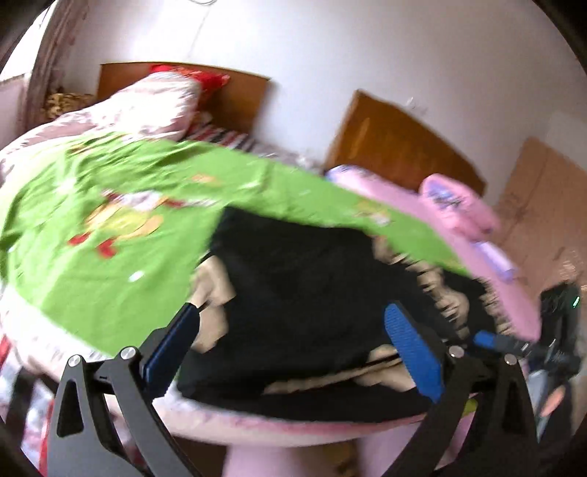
Need depth of point 300,88 from the camera. (Unit: cm) No need to be exact. Number only.
133
How far is point 242,205 from where the picture was taken (cm)? No need to be exact. Number only.
34
Which sits in front relative to the camera, point 161,199 or point 121,365?
point 121,365
Is point 192,366 or point 356,80 the nearer one?
point 192,366
What is the true 3D distance from point 300,88 to point 137,345 (cm)? No need to be exact. Number only.
168
